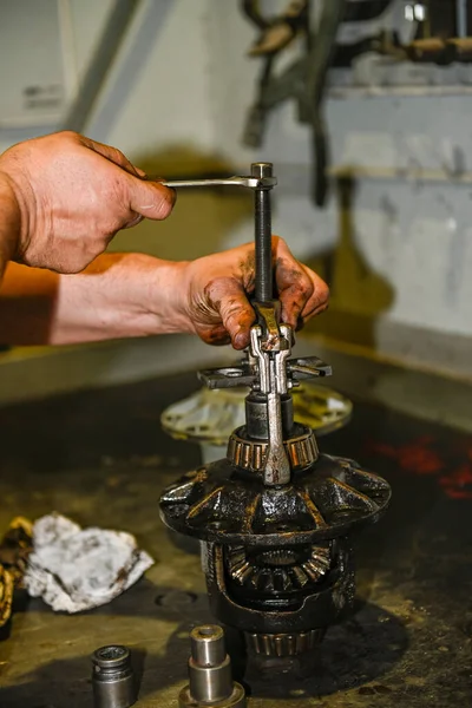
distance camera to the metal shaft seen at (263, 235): 1064 millimetres
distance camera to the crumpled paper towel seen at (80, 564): 1262 millimetres
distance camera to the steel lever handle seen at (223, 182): 1061 millimetres
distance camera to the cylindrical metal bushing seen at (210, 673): 1021 millimetres
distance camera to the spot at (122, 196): 1074 millimetres
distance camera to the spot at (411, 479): 1451 millimetres
